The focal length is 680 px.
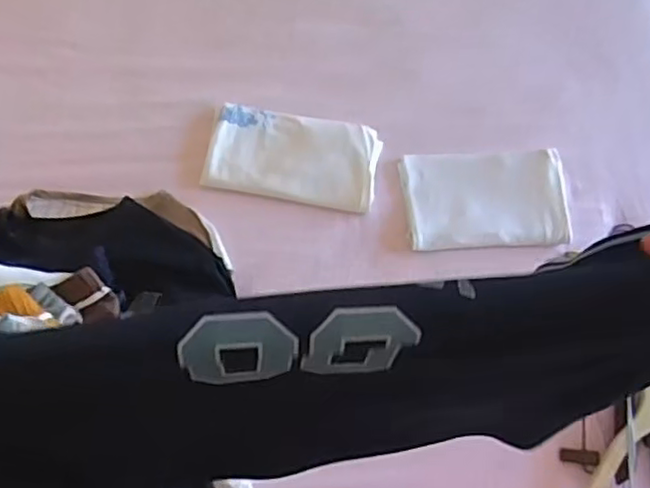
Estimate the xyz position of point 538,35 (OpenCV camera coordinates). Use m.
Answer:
(0.359, -0.351, 1.137)

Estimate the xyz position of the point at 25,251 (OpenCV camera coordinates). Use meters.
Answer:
(-0.409, 0.010, 0.922)

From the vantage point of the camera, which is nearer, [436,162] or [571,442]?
[571,442]

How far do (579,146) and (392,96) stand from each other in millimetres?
303

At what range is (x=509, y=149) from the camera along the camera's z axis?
1.026 metres

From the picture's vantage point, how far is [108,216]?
0.949 metres

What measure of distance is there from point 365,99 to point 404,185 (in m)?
0.184

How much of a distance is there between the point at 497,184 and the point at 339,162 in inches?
9.20

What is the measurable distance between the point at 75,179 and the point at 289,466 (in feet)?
2.025

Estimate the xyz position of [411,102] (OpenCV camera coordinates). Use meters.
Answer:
(0.140, -0.229, 1.091)

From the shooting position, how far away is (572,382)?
500 mm

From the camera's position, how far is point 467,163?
101.1cm

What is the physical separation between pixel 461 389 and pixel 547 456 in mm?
381

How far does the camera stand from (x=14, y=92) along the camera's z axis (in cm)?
108.6

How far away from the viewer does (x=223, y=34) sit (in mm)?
1144

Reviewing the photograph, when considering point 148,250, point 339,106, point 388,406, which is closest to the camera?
point 388,406

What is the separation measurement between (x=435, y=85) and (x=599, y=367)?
2.358 feet

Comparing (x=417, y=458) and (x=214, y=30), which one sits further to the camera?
(x=214, y=30)

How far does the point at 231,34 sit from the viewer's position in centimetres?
114.4

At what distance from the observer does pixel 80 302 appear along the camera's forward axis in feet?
2.712

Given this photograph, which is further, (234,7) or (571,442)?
(234,7)

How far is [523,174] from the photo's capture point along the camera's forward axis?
3.300ft

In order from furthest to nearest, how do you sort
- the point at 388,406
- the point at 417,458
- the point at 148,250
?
the point at 148,250, the point at 417,458, the point at 388,406
